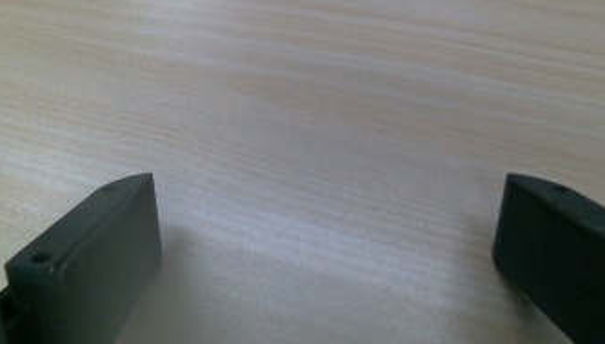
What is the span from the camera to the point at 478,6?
0.472ft

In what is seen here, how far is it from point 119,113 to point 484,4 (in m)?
0.132

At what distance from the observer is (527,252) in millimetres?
79

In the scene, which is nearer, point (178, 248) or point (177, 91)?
point (178, 248)

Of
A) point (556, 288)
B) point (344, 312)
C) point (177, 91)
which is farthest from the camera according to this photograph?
point (177, 91)

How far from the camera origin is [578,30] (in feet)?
0.457

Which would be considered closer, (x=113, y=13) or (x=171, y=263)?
(x=171, y=263)

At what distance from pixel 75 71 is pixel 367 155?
9.8cm

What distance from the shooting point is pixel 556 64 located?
13.2cm

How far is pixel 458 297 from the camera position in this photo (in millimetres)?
97

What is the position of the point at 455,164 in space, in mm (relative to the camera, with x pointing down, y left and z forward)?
(-2, -43, 113)

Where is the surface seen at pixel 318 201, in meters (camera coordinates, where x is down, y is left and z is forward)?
(0.008, -0.004, 0.107)

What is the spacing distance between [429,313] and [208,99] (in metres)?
0.087

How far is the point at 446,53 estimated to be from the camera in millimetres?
133

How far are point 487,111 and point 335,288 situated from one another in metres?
0.072

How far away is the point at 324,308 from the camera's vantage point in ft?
0.311

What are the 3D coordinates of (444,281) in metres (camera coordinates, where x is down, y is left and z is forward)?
(0.027, -0.035, 0.098)

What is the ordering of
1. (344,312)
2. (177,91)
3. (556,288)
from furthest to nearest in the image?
(177,91) → (344,312) → (556,288)

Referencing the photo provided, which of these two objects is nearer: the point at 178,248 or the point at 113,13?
the point at 178,248

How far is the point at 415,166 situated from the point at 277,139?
0.132 ft

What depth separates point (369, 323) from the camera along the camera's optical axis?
0.307 ft

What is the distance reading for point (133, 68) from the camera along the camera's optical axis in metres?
0.127

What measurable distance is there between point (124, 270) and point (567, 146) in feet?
0.401
